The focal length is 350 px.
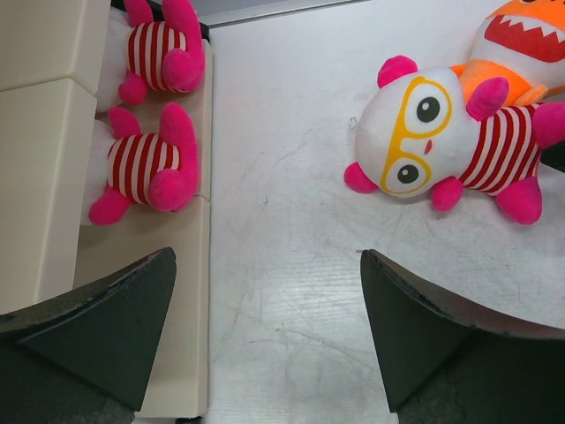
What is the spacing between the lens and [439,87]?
1.008 feet

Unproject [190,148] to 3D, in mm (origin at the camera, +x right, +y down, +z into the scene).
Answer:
(-96, -71, 369)

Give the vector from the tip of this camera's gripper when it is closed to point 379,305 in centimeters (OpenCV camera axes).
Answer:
(4.0, 1.5, -2.6)

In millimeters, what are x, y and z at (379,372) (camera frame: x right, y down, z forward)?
(97, 154, 340)

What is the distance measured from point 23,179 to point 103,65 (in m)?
0.258

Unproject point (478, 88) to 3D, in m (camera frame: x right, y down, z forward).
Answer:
(0.177, -0.114, 0.308)

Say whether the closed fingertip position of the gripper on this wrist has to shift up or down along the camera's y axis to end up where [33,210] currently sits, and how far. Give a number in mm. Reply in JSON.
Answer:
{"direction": "up", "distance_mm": 20}

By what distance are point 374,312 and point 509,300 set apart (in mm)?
289

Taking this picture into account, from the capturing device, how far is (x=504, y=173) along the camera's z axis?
33.1cm

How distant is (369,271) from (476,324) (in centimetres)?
6.7

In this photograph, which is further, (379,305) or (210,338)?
(210,338)

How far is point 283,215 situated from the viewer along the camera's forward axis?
40.5 cm

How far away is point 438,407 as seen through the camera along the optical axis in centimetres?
7.8

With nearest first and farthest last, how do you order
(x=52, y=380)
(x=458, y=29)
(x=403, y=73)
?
1. (x=52, y=380)
2. (x=403, y=73)
3. (x=458, y=29)

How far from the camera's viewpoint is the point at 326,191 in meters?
0.405

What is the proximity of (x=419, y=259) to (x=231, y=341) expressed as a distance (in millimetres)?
219

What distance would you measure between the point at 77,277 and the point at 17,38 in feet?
0.849

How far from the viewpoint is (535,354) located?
0.048 metres

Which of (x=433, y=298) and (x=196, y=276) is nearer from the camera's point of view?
(x=433, y=298)

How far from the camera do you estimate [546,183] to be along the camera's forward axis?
1.210ft

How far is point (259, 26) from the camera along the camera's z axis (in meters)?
0.497

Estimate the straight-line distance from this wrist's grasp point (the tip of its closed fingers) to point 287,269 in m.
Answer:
0.240

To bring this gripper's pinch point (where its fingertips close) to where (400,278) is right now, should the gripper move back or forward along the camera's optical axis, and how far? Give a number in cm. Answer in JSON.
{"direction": "back", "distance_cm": 4.3}

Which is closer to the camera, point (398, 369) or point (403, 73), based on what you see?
point (398, 369)

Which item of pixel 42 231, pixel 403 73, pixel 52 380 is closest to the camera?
pixel 52 380

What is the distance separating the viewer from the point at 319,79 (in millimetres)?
454

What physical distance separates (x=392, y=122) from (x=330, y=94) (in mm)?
149
